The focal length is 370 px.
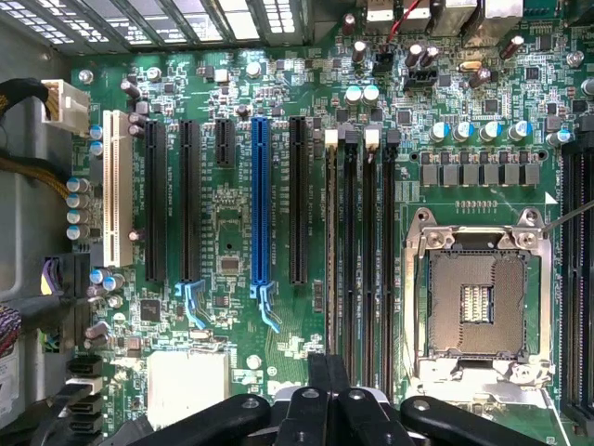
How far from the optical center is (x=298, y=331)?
0.675 feet

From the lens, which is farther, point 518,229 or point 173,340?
point 173,340

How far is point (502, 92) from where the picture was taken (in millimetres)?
194

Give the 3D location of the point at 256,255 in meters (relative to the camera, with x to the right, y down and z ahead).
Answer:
(-0.021, 0.015, 0.198)

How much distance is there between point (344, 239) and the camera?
200mm

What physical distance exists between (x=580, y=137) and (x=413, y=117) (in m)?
0.087

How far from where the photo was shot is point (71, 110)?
19.8cm

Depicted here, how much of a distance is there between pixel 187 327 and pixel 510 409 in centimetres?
18.4

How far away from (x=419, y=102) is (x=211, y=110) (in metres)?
0.116

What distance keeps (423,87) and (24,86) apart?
7.66 inches

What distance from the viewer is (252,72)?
20.5 centimetres

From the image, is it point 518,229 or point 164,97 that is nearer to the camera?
point 518,229

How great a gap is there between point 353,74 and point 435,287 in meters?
0.125

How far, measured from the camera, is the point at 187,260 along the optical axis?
204 mm

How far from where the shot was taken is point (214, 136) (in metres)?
0.209

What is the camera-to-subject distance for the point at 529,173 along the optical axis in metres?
0.188

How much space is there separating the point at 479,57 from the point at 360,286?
0.459 feet

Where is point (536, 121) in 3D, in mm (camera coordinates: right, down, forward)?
(128, -57, 193)

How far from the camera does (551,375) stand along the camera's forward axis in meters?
0.193

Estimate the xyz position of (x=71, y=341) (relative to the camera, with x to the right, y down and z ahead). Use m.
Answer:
(-0.125, 0.064, 0.202)
